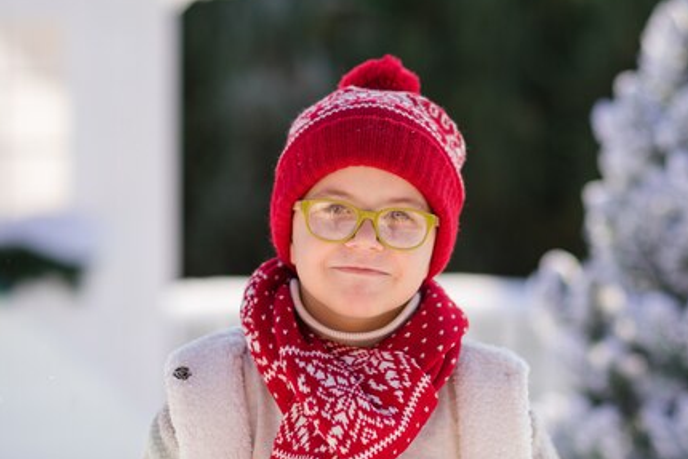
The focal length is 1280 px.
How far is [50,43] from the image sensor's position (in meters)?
5.88

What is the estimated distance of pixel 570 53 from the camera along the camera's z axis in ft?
42.7

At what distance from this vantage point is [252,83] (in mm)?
12533

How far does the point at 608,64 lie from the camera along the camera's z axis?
12769 mm

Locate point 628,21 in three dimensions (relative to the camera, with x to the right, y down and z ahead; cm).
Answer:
(283, -207, 1277)

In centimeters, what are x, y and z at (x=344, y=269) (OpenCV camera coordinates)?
(0, 6, 188)

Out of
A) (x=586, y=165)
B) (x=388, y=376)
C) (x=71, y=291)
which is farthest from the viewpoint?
(x=586, y=165)

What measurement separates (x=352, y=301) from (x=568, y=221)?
37.4 ft

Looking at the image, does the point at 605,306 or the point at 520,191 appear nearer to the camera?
the point at 605,306

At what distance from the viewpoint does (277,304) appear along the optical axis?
76.4 inches

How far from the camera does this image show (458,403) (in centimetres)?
194

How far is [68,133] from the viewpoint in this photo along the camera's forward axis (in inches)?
233

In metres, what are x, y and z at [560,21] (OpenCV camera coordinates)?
(2.25, -2.16, 13.29)

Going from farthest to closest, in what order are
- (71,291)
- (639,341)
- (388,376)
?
(71,291) → (639,341) → (388,376)

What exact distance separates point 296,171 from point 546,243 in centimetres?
1146

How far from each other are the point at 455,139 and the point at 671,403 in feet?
6.30

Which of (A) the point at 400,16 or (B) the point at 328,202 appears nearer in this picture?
(B) the point at 328,202

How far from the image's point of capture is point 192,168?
1279 centimetres

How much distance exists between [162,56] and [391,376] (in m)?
4.43

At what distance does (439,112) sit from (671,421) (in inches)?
74.1

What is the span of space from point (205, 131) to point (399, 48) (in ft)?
6.95

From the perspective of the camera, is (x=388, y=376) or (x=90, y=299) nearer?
(x=388, y=376)

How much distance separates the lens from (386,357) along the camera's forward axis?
190cm
